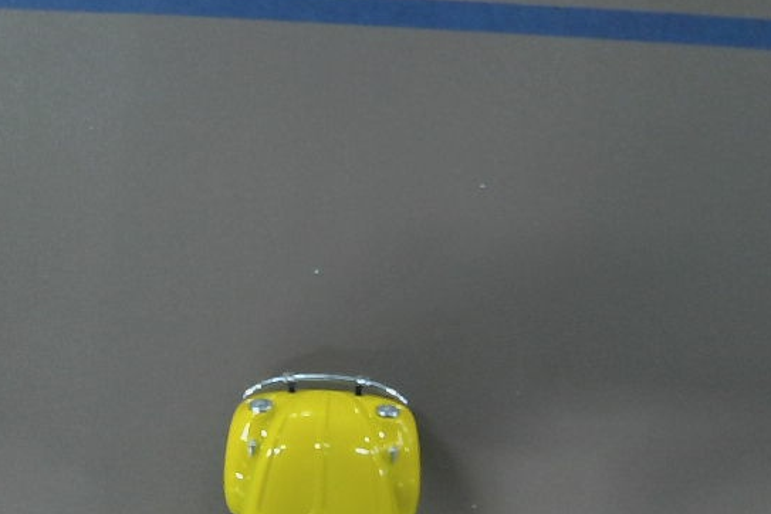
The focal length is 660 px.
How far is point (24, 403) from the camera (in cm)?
18.4
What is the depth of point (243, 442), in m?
0.16
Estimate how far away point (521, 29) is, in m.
0.20
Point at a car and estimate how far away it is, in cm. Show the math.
Position in the image: (321, 472)
Endpoints: (225, 495), (419, 495)
Apparent span = 419 - 225 = 194 px
Physical span ≈ 4.7 cm
Distance from the camera = focal length · physical span / apparent span = 660 · 4.7 / 194 = 16.0 cm
